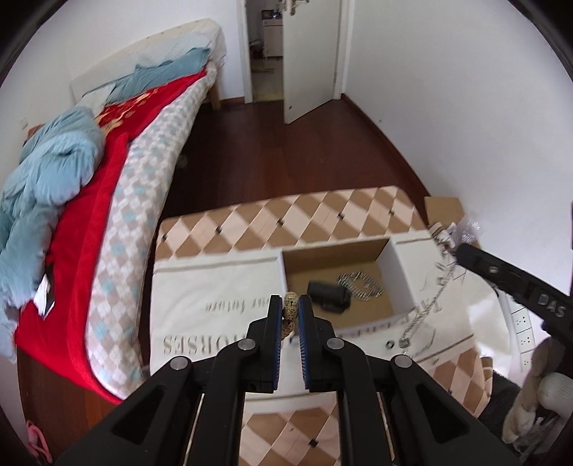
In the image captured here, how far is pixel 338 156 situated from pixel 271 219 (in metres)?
1.05

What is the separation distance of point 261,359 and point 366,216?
411mm

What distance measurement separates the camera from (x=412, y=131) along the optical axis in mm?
1031

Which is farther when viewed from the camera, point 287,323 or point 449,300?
point 449,300

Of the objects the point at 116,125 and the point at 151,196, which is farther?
the point at 116,125

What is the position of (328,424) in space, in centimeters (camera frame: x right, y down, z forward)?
(5.7, 26.0, 23.4)

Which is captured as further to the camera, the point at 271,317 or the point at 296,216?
the point at 296,216

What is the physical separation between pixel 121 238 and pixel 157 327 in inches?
9.25

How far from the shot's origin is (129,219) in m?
0.42

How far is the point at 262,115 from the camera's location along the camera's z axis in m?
1.60

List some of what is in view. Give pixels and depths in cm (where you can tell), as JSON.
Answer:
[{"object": "checkered table", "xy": [286, 218], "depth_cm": 42.9}, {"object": "thin silver chain", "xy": [425, 305]}, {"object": "tan speckled bead bracelet", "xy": [290, 315]}, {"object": "white printed cloth", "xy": [214, 308], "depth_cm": 33.2}, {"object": "small ring", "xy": [390, 345]}, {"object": "open cardboard box", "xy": [390, 265], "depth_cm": 32.9}]

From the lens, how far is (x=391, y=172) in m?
1.22

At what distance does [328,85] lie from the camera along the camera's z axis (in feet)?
5.38

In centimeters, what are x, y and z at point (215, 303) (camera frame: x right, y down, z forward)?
(-12.0, 9.9, 33.6)

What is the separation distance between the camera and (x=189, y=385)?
59 mm

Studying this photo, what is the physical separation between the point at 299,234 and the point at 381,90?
1482mm

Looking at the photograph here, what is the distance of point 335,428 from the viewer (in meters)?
0.23

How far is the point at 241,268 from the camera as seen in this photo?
37.1cm
